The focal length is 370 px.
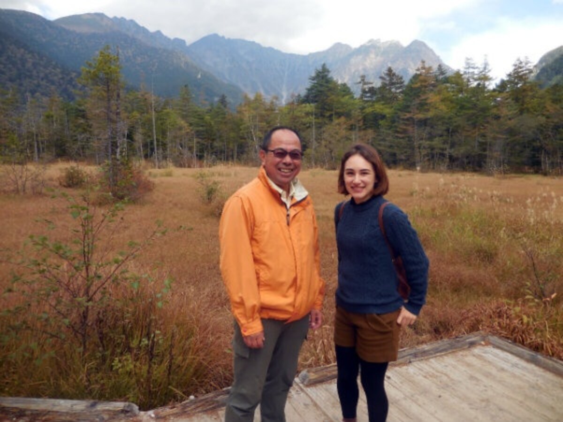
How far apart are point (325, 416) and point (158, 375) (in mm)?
1161

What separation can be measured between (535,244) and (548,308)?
121 inches

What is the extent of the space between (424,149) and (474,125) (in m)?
4.34

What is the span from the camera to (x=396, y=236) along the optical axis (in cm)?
180

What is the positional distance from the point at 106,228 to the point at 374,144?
3372 centimetres

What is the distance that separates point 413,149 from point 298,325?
1404 inches

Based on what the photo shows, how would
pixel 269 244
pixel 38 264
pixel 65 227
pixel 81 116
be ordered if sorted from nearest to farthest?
1. pixel 269 244
2. pixel 38 264
3. pixel 65 227
4. pixel 81 116

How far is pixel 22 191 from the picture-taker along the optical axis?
37.9 feet

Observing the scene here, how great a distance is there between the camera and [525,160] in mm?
28578

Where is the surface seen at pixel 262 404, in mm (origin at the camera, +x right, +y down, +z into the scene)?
(-99, 1030, 1981)

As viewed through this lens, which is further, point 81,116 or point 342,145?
point 81,116

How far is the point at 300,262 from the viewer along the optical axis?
1.76m

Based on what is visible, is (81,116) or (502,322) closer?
(502,322)

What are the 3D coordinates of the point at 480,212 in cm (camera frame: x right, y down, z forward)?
(447, 4, 836)

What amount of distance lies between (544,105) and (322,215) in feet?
93.5

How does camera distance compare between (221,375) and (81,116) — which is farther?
(81,116)

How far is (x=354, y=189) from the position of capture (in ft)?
6.28

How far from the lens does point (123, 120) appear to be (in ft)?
61.6

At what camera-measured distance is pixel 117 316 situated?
304cm

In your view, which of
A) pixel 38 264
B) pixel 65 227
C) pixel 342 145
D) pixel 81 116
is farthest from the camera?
pixel 81 116

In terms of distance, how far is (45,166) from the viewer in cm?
1259

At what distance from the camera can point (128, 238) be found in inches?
280

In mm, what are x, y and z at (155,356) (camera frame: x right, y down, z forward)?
(-944, 1087, 2779)
